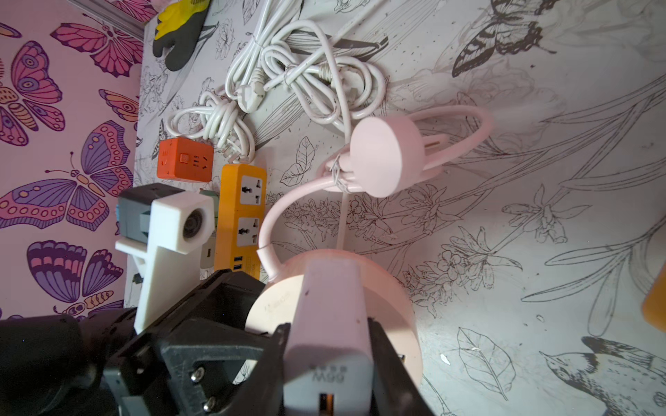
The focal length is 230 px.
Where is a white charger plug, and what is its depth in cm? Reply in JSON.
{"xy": [331, 305], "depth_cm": 8.8}
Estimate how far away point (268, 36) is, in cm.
31.2
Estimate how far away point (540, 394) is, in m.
0.164
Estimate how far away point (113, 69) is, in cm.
61.8
